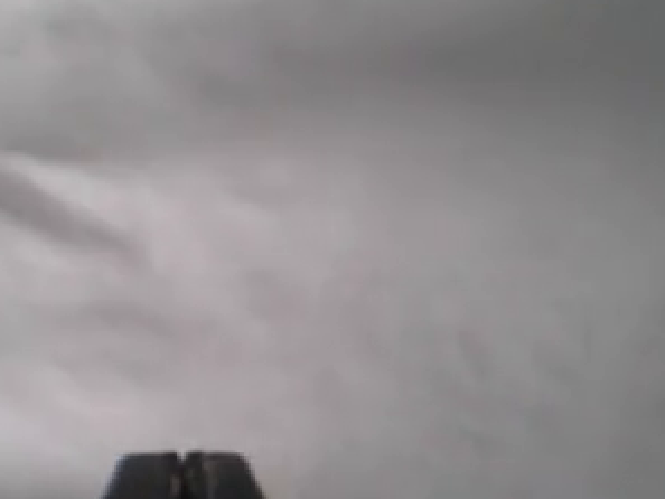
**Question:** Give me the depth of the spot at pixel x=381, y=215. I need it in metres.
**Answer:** It's about 0.234 meters away.

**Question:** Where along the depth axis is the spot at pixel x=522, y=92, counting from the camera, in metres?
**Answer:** The spot at pixel x=522, y=92 sits about 0.232 meters away.

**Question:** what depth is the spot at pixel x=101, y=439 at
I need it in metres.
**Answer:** Depth: 0.234 meters.

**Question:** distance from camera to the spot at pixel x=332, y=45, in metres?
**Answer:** Somewhere near 0.225 meters.

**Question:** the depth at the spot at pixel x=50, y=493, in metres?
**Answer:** Somewhere near 0.233 meters.

